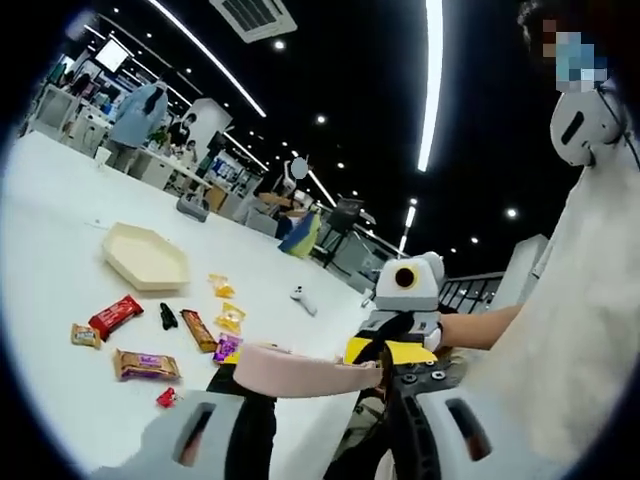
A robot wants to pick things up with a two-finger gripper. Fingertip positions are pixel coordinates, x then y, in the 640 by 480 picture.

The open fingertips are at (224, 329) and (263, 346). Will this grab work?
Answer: No

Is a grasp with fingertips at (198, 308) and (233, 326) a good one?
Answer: No

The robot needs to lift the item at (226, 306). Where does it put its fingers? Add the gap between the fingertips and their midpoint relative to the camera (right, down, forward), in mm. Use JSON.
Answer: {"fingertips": [[214, 311], [247, 329]], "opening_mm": 74, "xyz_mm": [-186, 143, 360]}

